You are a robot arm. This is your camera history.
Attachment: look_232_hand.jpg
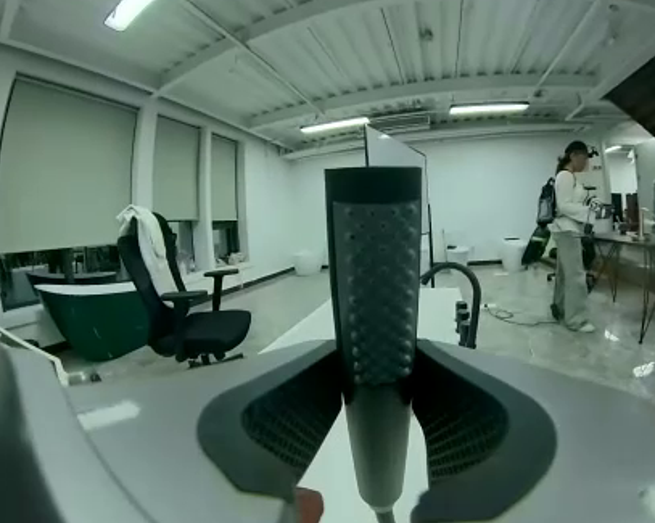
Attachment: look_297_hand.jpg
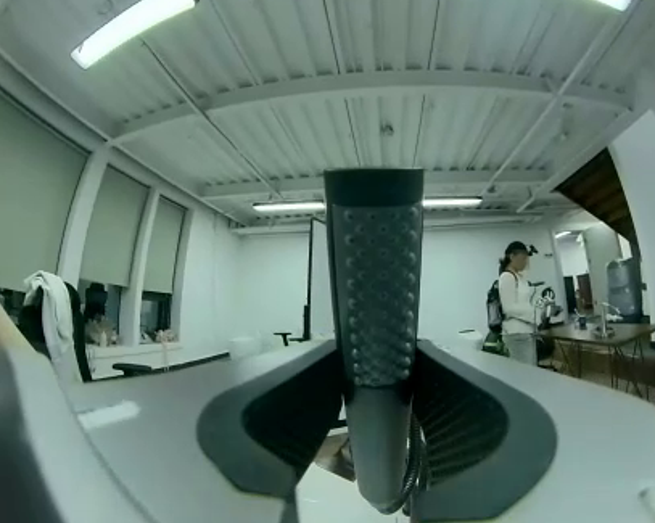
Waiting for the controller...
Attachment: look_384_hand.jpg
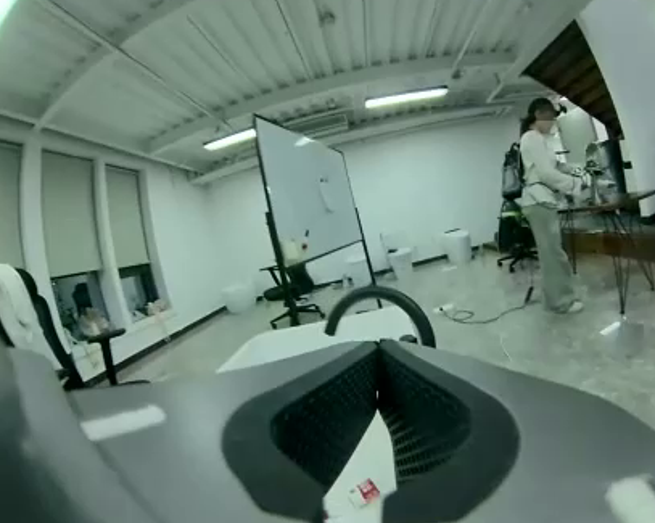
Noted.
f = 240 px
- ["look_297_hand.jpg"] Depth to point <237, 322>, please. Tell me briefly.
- From where the picture was taken, point <237, 322> is about 5.0m away.
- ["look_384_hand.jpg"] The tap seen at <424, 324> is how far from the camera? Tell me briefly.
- In camera coordinates, the tap seen at <424, 324> has a depth of 0.4m.
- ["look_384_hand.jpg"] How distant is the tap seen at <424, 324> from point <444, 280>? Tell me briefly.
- Going straight from point <444, 280> to the tap seen at <424, 324> covers 2.9m.
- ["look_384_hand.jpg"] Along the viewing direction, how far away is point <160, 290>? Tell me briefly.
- Looking through the camera, point <160, 290> is about 3.6m away.
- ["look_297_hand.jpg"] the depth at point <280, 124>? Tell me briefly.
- Point <280, 124> lies at roughly 2.4m from the camera.
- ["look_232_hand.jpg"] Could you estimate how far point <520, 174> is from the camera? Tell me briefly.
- The estimated depth of point <520, 174> from the camera is 3.4m.
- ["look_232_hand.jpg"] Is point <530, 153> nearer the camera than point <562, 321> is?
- no
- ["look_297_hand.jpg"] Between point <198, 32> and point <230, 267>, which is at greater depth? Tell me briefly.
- Comparing point <198, 32> with point <230, 267>, the object at greater depth is point <230, 267>.
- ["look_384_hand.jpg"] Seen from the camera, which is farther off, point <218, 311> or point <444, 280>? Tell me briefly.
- For point <218, 311> versus point <444, 280>, the deeper object is point <218, 311>.
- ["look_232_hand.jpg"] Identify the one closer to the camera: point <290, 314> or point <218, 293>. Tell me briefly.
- Between point <218, 293> and point <290, 314>, the nearer to the camera turns out to be point <218, 293>.
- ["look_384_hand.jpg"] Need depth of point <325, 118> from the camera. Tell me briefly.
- Point <325, 118> sits 3.5m from the camera.
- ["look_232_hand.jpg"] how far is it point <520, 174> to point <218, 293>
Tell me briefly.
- The segment joining point <520, 174> and point <218, 293> has a length of 4.9m.
